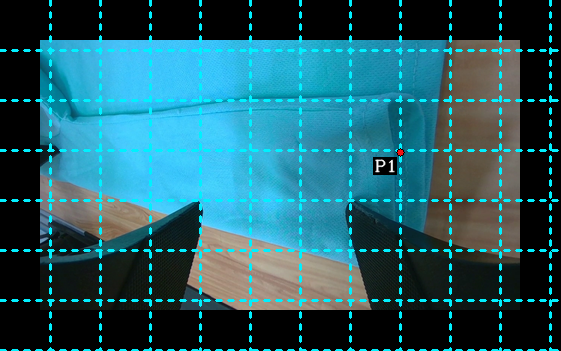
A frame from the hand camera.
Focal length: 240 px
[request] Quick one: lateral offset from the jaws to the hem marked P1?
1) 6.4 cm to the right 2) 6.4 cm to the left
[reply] 1)
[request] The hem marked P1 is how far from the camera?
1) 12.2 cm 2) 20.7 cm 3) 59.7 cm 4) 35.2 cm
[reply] 1)
